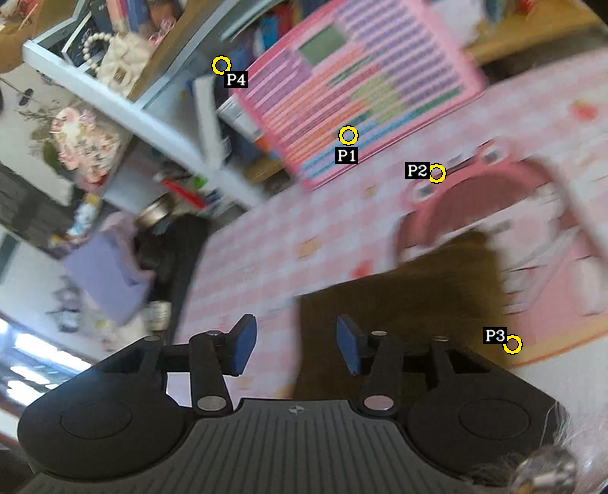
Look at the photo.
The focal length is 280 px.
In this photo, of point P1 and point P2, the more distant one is point P1.
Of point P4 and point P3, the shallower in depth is point P3.
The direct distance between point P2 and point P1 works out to one hundred forty-one millimetres.
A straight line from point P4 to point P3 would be five hundred thirty-nine millimetres long.
